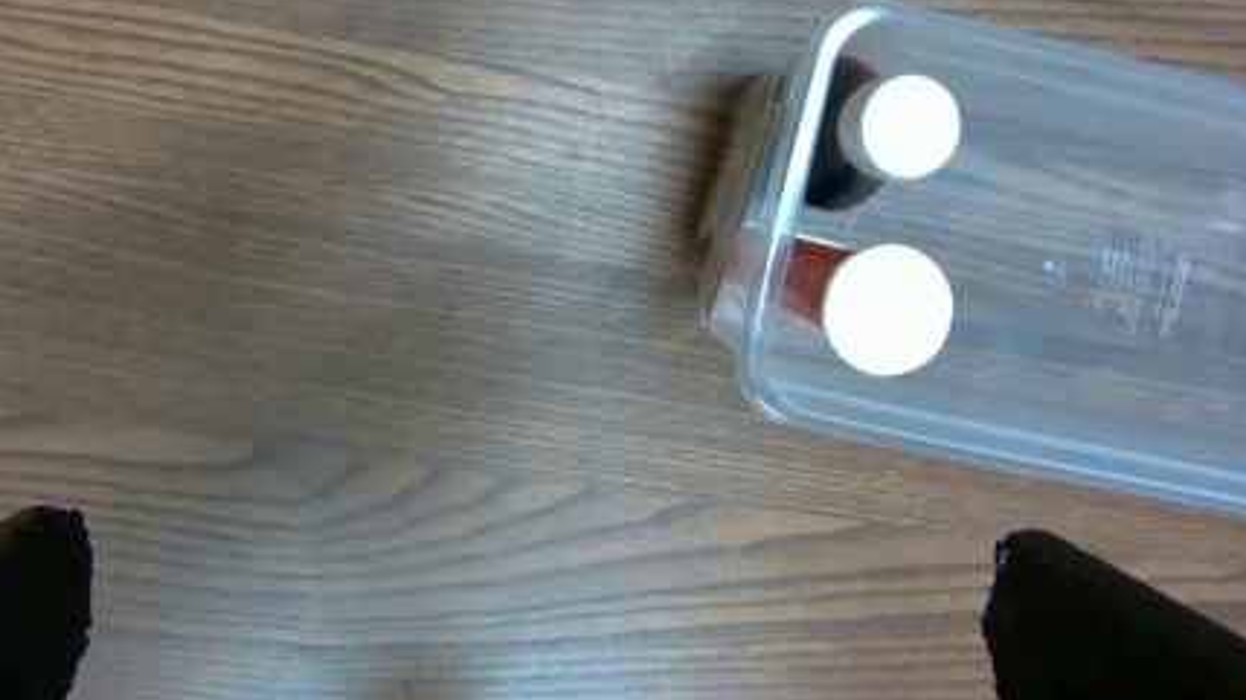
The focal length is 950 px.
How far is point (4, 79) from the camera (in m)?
0.354
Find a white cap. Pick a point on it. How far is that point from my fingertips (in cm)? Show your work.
Where the fingertips would meet: at (526, 563), depth ~ 9.5 cm
White cap: at (890, 289), depth ~ 24.6 cm
Forward = object depth - fingertip depth = 24.6 - 9.5 = 15.1 cm
Right of the fingertips ~ 9.4 cm
Down from the fingertips ~ -1.8 cm
Total distance = sqrt(forward**2 + right**2 + down**2) = sqrt(15.1**2 + 9.4**2 + (-1.8)**2) = 17.9 cm
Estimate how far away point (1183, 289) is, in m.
0.405
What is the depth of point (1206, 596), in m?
0.417
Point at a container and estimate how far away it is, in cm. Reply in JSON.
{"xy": [1186, 230], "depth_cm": 40.4}
